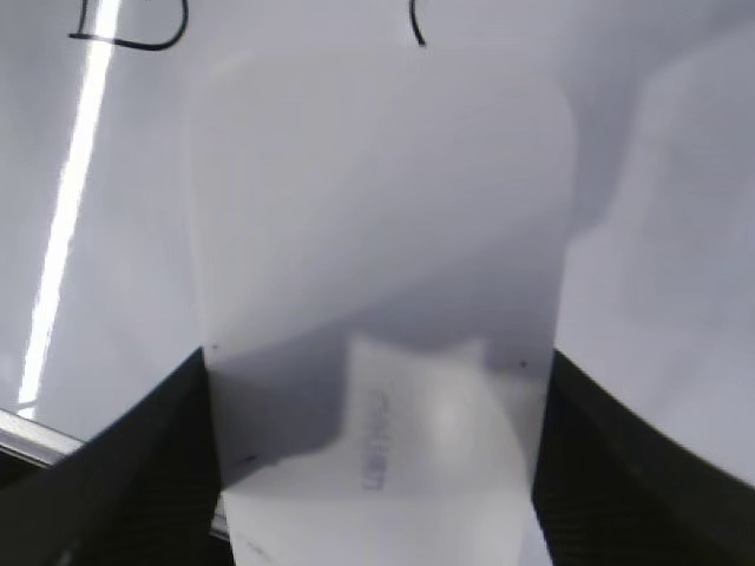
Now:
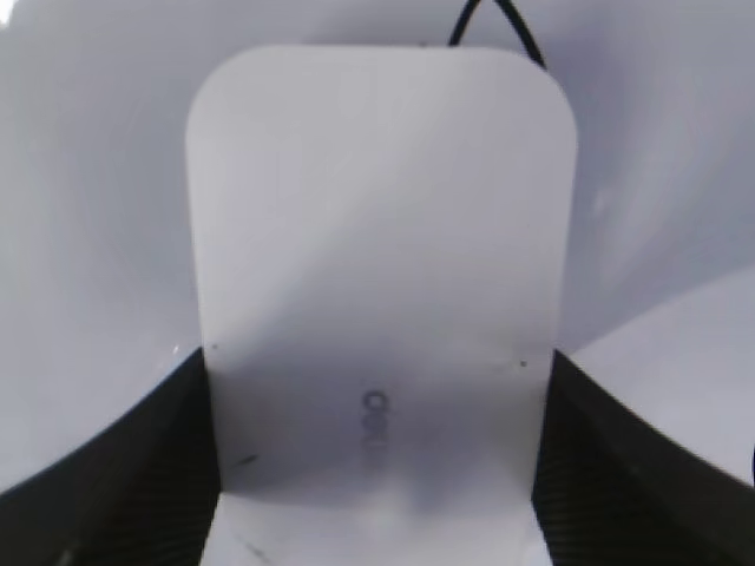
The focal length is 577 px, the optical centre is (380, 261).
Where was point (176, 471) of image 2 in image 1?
on the gripper
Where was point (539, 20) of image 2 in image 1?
out of view
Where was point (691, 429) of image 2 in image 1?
[379, 34]
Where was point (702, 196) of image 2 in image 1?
out of view
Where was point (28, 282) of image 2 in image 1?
out of view
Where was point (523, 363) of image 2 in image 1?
moved
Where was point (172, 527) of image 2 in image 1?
on the gripper
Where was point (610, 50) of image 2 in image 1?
out of view
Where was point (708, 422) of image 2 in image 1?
[387, 25]
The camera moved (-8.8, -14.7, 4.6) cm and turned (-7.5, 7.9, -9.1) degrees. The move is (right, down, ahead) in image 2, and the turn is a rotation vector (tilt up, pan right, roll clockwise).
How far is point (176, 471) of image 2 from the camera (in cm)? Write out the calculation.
In image 1: it moves with the camera, so can't triangulate
Depth ≈ 8.6 cm
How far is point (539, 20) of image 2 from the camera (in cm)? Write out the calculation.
In image 1: out of view, so can't triangulate
Depth ≈ 10.8 cm
